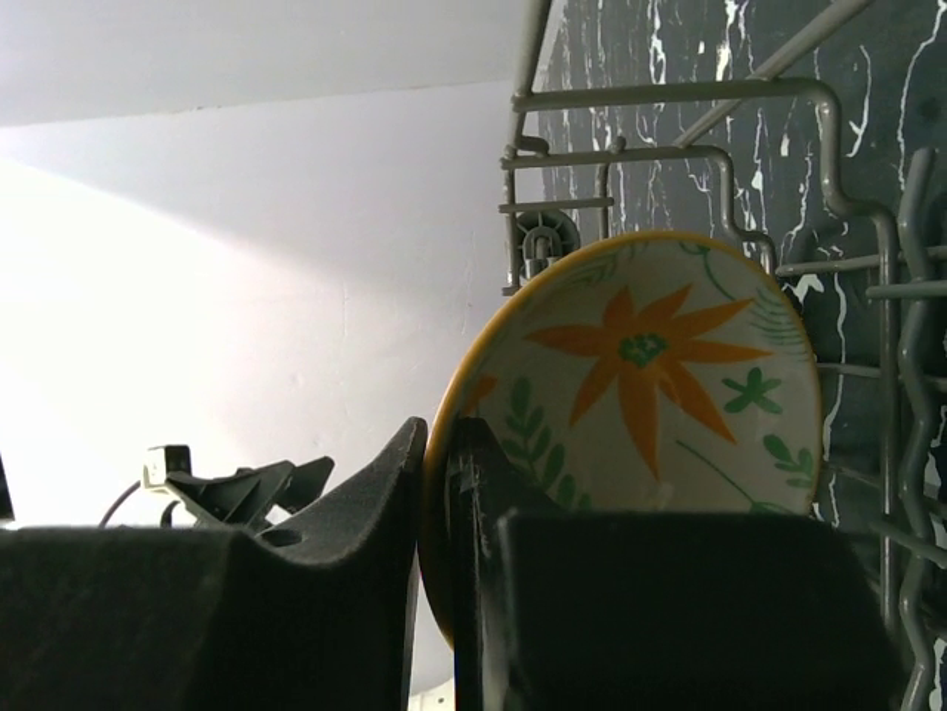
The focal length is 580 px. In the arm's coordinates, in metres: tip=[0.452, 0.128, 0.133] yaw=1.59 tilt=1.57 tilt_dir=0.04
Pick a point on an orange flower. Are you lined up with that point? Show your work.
Orange flower: pixel (642, 348)
Going straight down, the gripper lands at: (887, 408)
Error right in the picture ≈ 0.001 m
Error up in the picture ≈ -0.023 m (as if seen from straight overhead; perspective puts the point's pixel above the landing spot)
Picture right, in the arm's axes = (cos(yaw), sin(yaw)) = (cos(1.59), sin(1.59)) = (-0.019, 1.000)
Picture up, in the arm's axes = (-sin(yaw), cos(yaw)) = (-1.000, -0.019)
Move = error right × picture right + error up × picture up = 0.001 × (-0.019, 1.000) + (-0.023) × (-1.000, -0.019) = (0.023, 0.001) m
New position = tip + move = (0.452, 0.128) + (0.023, 0.001) = (0.475, 0.129) m
Distance to move = √(0.023² + 0.001²) = 0.023 m
Lined up (within 0.02 m)? 0.023 ≥ 0.02, so no
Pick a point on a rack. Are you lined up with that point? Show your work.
Rack: pixel (906, 529)
Going straight down, the gripper lands at: (887, 408)
Error right in the picture ≈ 0.017 m
Error up in the picture ≈ 0.025 m (as if seen from straight overhead; perspective puts the point's pixel below the landing spot)
Picture right, in the arm's axes = (cos(yaw), sin(yaw)) = (cos(1.59), sin(1.59)) = (-0.019, 1.000)
Picture up, in the arm's axes = (-sin(yaw), cos(yaw)) = (-1.000, -0.019)
Move = error right × picture right + error up × picture up = 0.017 × (-0.019, 1.000) + 0.025 × (-1.000, -0.019) = (-0.025, 0.017) m
New position = tip + move = (0.452, 0.128) + (-0.025, 0.017) = (0.427, 0.145) m
Distance to move = √((-0.025)² + 0.017²) = 0.030 m
Lined up (within 0.02 m)? 0.030 ≥ 0.02, so no
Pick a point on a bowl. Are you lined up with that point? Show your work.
Bowl: pixel (642, 378)
Going straight down, the gripper lands at: (887, 408)
Error right in the picture ≈ 0.010 m (as if seen from straight overhead; perspective puts the point's pixel left of the landing spot)
Error up in the picture ≈ -0.019 m (as if seen from straight overhead; perspective puts the point's pixel above the landing spot)
Picture right, in the arm's axes = (cos(yaw), sin(yaw)) = (cos(1.59), sin(1.59)) = (-0.019, 1.000)
Picture up, in the arm's axes = (-sin(yaw), cos(yaw)) = (-1.000, -0.019)
Move = error right × picture right + error up × picture up = 0.010 × (-0.019, 1.000) + (-0.019) × (-1.000, -0.019) = (0.019, 0.010) m
New position = tip + move = (0.452, 0.128) + (0.019, 0.010) = (0.471, 0.138) m
Distance to move = √(0.019² + 0.010²) = 0.021 m
Lined up (within 0.02 m)? 0.021 ≥ 0.02, so no
